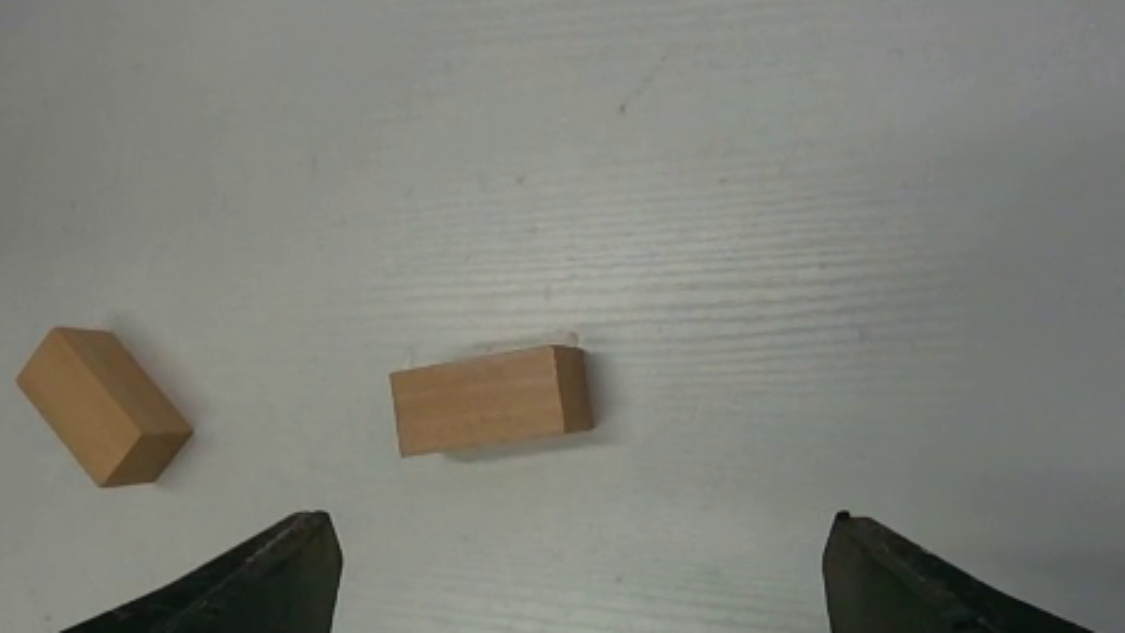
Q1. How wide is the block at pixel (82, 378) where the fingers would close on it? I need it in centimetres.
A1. roughly 3.3 cm

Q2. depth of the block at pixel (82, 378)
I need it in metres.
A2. roughly 0.306 m

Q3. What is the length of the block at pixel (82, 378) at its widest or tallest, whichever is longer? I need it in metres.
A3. roughly 0.055 m

